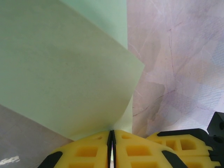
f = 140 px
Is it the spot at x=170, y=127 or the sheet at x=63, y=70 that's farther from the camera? the spot at x=170, y=127
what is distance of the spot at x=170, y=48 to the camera roughly 9.5 cm
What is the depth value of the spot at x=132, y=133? roughly 11.1 cm
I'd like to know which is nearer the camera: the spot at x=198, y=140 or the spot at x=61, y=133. the spot at x=61, y=133
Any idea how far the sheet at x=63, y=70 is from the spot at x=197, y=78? roughly 14.0 cm
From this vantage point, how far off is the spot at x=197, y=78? roughly 14.3 cm
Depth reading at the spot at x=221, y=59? roughly 16.1 cm
